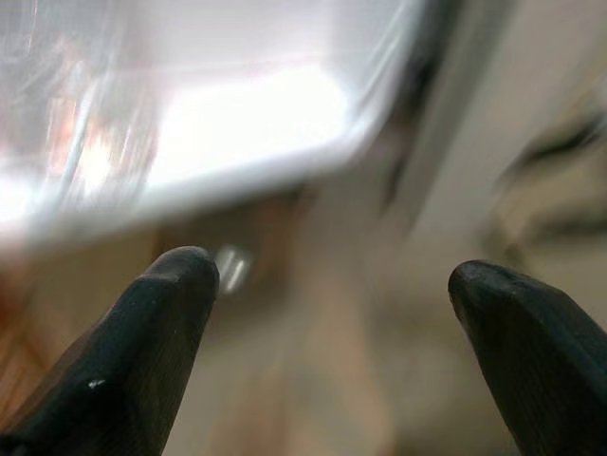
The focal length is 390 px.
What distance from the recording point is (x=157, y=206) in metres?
0.238

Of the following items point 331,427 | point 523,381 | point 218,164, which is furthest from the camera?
point 331,427

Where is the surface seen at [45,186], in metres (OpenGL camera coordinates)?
(-0.125, 0.019, -0.183)

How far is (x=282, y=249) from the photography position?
1.039 meters

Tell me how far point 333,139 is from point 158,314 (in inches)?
9.22

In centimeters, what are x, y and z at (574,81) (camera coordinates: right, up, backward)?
(65.8, 35.8, -94.3)

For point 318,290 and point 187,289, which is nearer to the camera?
point 187,289

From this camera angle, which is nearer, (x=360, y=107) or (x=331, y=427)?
(x=360, y=107)

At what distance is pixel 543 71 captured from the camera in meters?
0.929

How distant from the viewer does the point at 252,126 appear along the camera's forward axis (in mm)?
263

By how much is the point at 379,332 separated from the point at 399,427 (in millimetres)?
203

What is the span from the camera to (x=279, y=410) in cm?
84.2

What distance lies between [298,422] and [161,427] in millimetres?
857

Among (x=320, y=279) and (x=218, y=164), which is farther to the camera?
(x=320, y=279)

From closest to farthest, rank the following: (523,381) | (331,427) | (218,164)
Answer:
(523,381) < (218,164) < (331,427)

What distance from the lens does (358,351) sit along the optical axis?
35.11 inches

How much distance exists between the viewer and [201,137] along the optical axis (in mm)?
247

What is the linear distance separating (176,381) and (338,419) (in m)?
0.862

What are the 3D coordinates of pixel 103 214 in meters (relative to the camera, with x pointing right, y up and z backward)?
(-0.112, 0.007, -0.213)

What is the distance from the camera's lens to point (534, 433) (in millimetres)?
69

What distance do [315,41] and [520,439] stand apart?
0.266 meters

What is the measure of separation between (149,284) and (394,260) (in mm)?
1012

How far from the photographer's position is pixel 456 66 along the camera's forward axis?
995 mm
